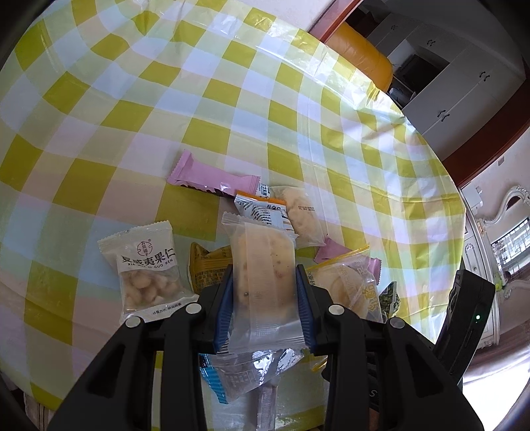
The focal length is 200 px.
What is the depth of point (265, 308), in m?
0.101
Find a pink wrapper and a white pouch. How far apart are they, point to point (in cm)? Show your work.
Pink wrapper: at (192, 174), depth ≈ 17.9 cm
White pouch: at (265, 300), depth ≈ 10.2 cm
Offset across the image ≈ 10.9 cm
Depth offset = 17.9 − 10.2 = 7.7 cm
Total distance = √(offset across the image² + depth offset²) = √(10.9² + 7.7²) = 13.3 cm
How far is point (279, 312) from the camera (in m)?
0.102
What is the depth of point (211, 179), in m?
0.184
